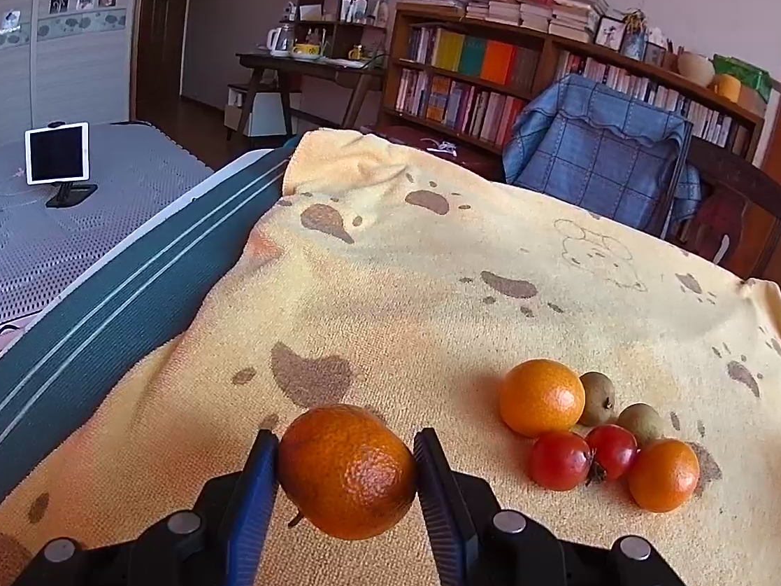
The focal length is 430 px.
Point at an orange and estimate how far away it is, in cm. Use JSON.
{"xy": [348, 473], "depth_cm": 10.1}
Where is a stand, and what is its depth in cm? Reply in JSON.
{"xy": [68, 195], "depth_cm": 106.0}
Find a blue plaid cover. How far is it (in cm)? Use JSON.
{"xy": [585, 144], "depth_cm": 109.9}
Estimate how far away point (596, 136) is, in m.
1.062
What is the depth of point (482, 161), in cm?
143.0
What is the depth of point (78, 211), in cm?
100.6
